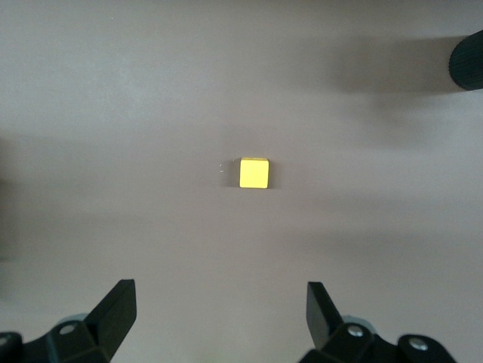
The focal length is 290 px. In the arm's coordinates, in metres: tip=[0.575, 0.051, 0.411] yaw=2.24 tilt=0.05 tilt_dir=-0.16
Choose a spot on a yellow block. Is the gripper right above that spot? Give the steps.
Yellow block: at (253, 168)
Going straight down, the gripper lands at: (242, 186)
Error right in the image ~ 0.020 m
Error up in the image ~ 0.032 m
Image right, in the arm's axes = (cos(yaw), sin(yaw)) = (cos(2.24), sin(2.24)) = (-0.620, 0.784)
Image up, in the arm's axes = (-sin(yaw), cos(yaw)) = (-0.784, -0.620)
Move = error right * image right + error up * image up = 0.020 * (-0.620, 0.784) + 0.032 * (-0.784, -0.620) = (-0.037, -0.004) m
Goal = tip + move = (0.575, 0.051) + (-0.037, -0.004) = (0.538, 0.047) m
Length of the move = sqrt((-0.037)**2 + (-0.004)**2) = 0.037 m
Lined up (within 0.02 m)? 0.037 >= 0.02, so no
